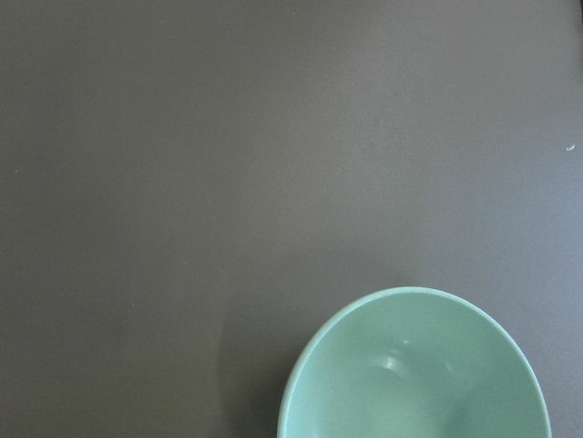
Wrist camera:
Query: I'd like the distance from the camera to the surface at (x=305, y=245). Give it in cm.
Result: 26.0cm
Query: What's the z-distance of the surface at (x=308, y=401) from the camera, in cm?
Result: 22.3cm
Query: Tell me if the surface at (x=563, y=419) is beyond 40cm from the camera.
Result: no
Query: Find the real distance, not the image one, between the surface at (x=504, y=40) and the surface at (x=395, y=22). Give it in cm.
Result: 9.8cm
